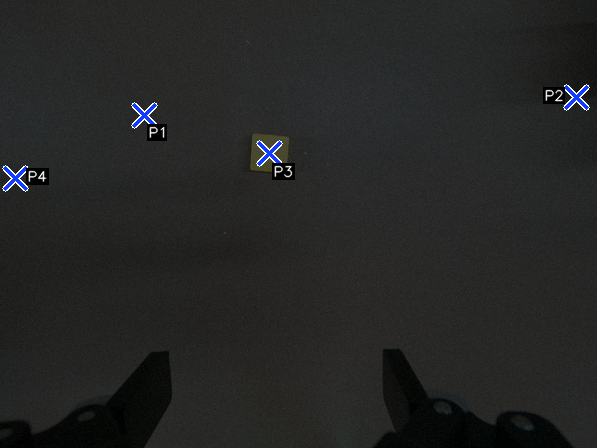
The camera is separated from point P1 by 51 centimetres.
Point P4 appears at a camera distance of 53 centimetres.
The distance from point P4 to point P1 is 22 centimetres.
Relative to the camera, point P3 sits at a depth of 48 centimetres.
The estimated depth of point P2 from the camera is 52 centimetres.
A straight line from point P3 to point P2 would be 45 centimetres long.
